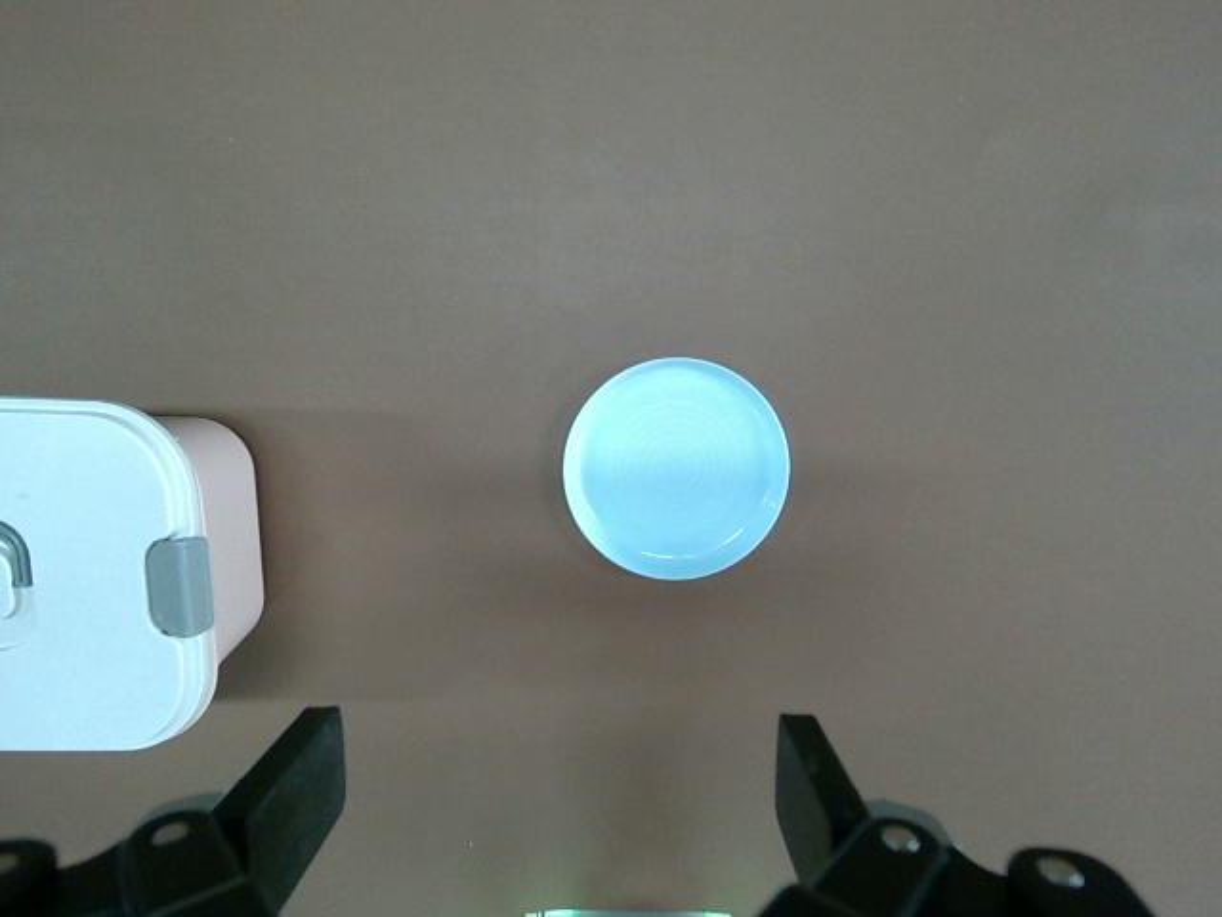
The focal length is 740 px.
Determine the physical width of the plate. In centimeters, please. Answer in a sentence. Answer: That'd be about 18.5cm.
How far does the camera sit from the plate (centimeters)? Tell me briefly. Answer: Somewhere near 61.3cm.
